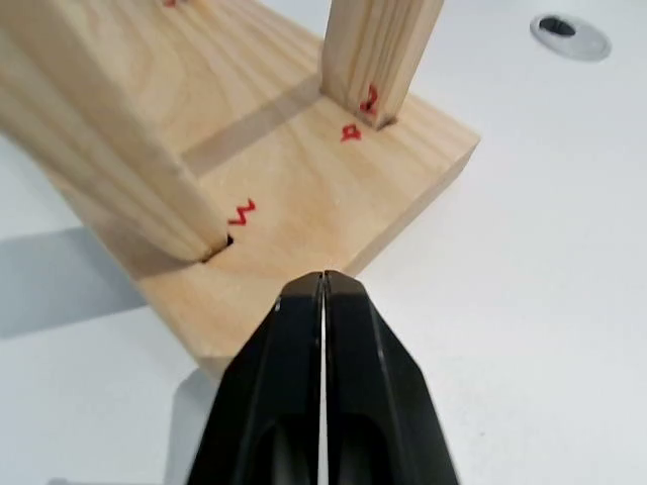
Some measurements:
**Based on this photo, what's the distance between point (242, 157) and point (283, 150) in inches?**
They're about 0.7 inches apart.

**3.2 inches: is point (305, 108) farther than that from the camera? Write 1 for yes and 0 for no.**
1

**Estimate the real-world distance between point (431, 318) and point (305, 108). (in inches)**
About 4.5 inches.

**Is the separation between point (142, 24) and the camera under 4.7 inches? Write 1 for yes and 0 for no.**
0

